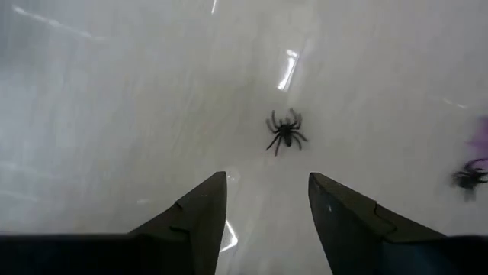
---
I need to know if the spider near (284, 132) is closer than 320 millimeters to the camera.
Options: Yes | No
Yes

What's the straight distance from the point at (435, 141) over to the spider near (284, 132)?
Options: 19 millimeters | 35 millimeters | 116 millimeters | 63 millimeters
116 millimeters

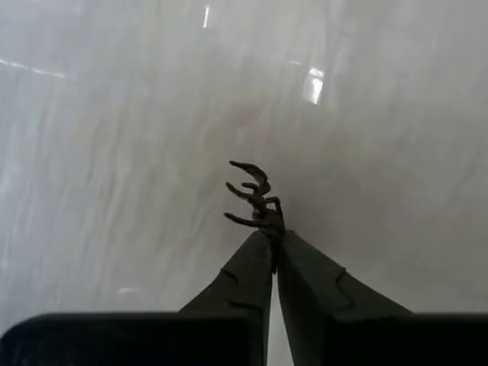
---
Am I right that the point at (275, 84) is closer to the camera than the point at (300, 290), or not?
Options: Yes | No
No

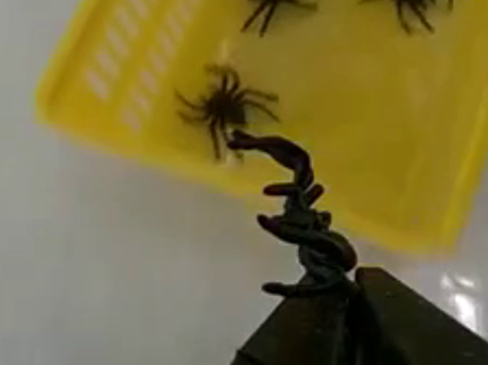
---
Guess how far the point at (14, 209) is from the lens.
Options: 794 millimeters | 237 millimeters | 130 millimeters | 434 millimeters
237 millimeters

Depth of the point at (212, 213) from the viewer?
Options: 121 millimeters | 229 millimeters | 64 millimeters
229 millimeters

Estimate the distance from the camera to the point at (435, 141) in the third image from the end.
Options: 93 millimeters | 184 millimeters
184 millimeters

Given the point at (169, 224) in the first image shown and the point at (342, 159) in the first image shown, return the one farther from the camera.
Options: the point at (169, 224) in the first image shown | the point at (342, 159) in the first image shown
the point at (342, 159) in the first image shown

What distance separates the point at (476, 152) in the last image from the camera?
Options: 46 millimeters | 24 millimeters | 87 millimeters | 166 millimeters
166 millimeters

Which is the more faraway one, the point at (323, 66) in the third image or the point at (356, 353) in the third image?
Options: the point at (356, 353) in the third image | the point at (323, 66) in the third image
the point at (323, 66) in the third image

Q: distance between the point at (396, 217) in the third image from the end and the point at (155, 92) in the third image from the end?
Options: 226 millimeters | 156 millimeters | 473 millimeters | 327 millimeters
156 millimeters

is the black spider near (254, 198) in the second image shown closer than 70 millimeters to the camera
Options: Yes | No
No

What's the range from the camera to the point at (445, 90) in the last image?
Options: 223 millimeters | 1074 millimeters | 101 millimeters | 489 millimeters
223 millimeters

